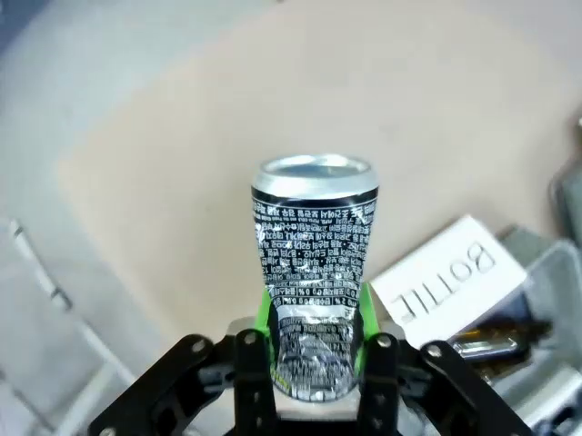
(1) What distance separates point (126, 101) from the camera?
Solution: Approximately 0.294m
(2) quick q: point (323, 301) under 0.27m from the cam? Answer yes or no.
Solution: Yes
